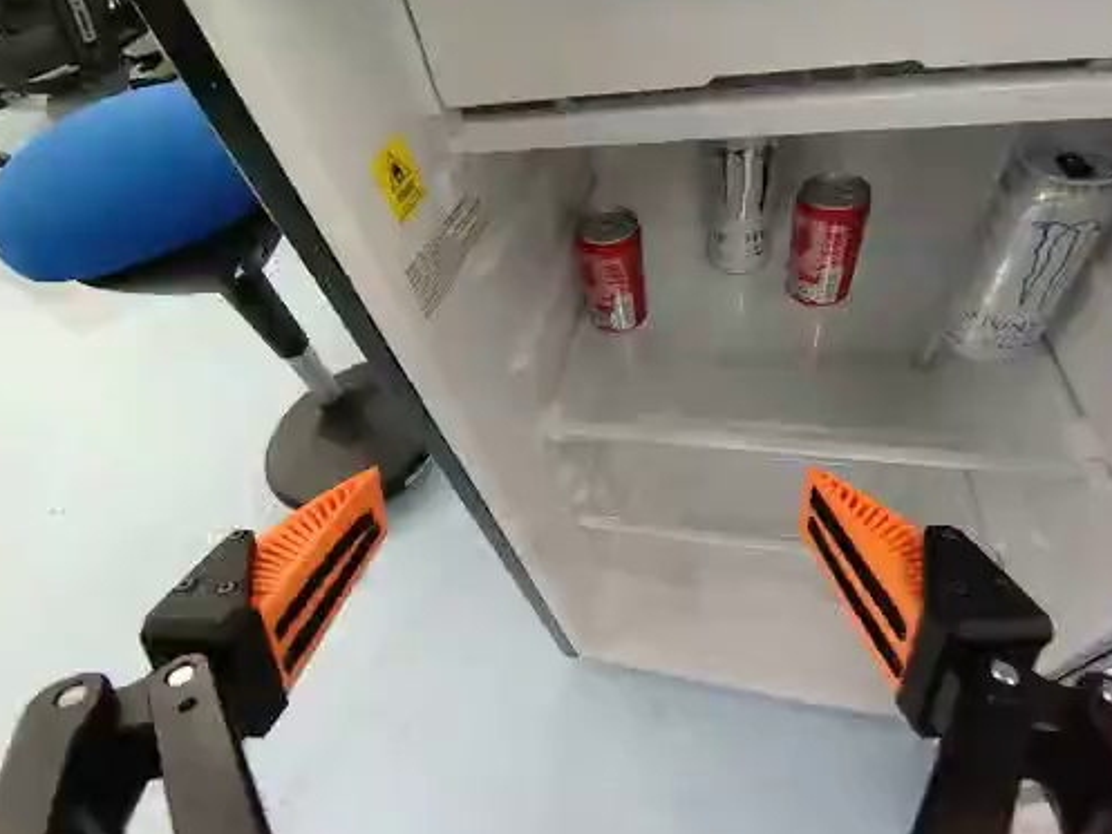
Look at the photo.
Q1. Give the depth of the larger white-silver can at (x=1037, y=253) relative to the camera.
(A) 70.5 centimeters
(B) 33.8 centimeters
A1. B

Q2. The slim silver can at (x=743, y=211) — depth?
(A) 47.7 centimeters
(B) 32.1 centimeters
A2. A

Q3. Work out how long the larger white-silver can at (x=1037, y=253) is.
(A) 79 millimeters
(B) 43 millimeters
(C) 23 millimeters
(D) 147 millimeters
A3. D

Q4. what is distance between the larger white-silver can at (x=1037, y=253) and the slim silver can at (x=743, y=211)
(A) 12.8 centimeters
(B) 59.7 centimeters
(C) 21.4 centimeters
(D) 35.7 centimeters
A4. C

